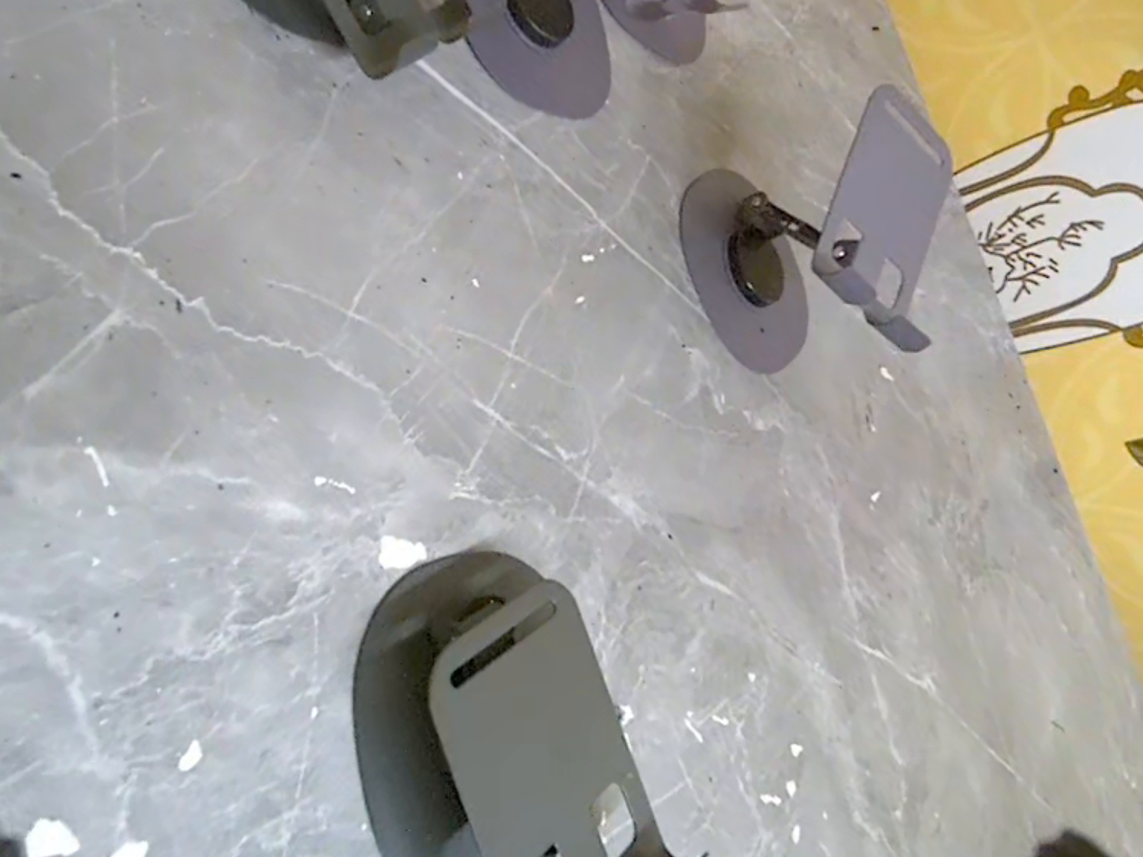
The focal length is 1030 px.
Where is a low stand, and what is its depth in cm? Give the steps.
Pixel: (494, 756)
Edge pixels: (380, 852), (622, 735)
Size in pixels = sqrt((622 - 380)**2 + (852 - 735)**2) = 269 px
Actual size ~ 7.0 cm
Depth = focal length * actual size / size in pixels = 1030 * 7.0 / 269 = 26.8 cm
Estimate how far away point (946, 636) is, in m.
0.459
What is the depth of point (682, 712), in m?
0.328
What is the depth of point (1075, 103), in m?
0.640
